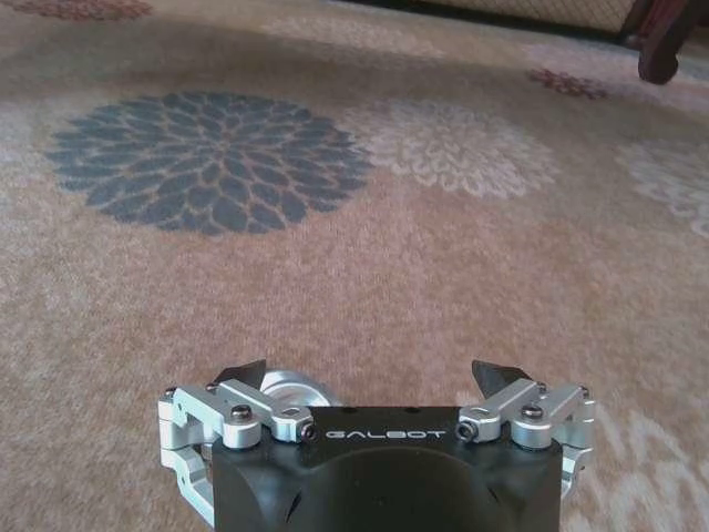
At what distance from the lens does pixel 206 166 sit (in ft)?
1.656

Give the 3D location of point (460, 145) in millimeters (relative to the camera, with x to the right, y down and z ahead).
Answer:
(169, -189, 657)

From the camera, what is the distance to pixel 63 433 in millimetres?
253

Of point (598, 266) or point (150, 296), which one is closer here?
point (150, 296)

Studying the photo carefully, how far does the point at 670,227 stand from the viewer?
0.552 metres

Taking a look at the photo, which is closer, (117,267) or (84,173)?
(117,267)

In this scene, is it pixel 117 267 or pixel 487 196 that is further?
pixel 487 196

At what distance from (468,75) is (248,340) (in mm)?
861

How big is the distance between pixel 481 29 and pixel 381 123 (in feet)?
3.249

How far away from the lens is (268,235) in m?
0.426

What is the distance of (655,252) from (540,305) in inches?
8.32

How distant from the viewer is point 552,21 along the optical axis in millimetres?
1500

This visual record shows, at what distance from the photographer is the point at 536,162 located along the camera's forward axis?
2.127ft

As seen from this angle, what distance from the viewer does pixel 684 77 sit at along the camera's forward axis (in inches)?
48.62

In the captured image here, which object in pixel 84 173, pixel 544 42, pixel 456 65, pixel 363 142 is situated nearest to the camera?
pixel 84 173

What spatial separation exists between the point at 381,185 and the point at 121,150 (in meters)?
0.311

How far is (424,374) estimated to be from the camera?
0.327 meters

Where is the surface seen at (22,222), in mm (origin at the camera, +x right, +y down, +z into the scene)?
(-294, -43, 386)

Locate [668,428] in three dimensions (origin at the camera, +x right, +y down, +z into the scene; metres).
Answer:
(0.238, 0.118, 0.320)

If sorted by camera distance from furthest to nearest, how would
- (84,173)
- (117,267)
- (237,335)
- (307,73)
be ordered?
(307,73) > (84,173) > (117,267) > (237,335)

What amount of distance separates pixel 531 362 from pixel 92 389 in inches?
12.67

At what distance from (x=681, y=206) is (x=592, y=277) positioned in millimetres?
283

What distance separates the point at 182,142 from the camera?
1.768 ft
